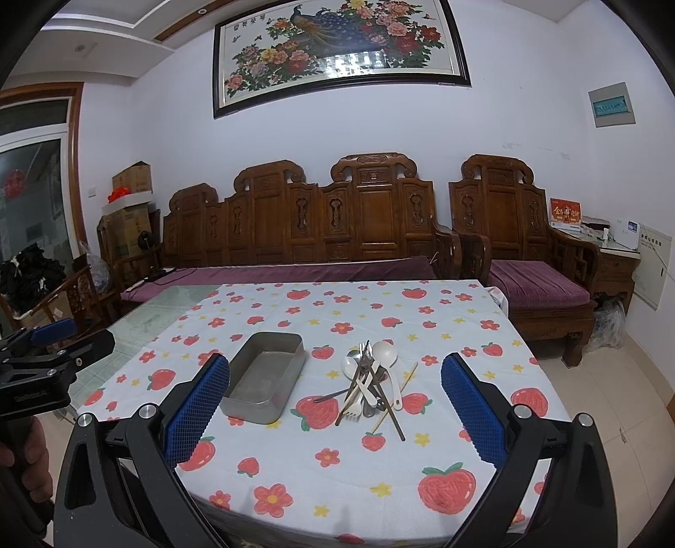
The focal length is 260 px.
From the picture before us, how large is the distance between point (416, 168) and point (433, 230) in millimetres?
396

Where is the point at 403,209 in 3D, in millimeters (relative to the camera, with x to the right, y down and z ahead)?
(398, -444, 1458)

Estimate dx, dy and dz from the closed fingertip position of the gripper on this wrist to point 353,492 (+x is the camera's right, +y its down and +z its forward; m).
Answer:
(0.022, 0.234, 0.129)

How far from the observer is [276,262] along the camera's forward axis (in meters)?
1.667

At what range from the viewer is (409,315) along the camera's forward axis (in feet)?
2.237

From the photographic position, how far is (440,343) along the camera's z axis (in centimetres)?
54.7

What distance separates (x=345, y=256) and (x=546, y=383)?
1.311 metres

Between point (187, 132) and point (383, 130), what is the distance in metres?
1.542

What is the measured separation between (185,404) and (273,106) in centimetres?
189.2

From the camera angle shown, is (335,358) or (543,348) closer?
(335,358)

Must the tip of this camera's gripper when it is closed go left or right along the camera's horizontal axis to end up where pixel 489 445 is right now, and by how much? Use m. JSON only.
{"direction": "right", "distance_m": 0.050}

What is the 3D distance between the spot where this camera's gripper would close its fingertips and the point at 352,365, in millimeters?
393

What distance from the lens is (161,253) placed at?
188.3 cm

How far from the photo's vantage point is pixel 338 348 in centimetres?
57.7

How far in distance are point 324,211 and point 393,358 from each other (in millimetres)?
1231

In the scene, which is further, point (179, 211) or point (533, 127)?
point (179, 211)

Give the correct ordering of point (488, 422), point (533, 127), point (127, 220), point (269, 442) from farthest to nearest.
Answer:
point (127, 220), point (533, 127), point (269, 442), point (488, 422)

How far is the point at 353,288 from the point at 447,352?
437 mm

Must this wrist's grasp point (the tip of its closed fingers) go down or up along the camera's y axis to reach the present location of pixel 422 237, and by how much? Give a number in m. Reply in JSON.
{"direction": "up", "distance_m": 0.311}

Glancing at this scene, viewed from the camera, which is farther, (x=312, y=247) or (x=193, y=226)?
(x=193, y=226)

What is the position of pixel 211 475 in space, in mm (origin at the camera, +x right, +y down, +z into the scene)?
(-185, 284, 275)

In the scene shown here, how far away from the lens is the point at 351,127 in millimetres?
1409

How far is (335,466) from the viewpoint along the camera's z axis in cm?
30.1

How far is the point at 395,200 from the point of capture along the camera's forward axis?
4.795 feet

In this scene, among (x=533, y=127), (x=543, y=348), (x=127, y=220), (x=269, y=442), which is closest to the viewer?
(x=269, y=442)

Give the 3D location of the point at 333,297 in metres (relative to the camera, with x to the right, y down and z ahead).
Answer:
(-0.009, 0.043, 0.827)

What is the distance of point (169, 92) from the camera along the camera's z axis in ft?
4.855
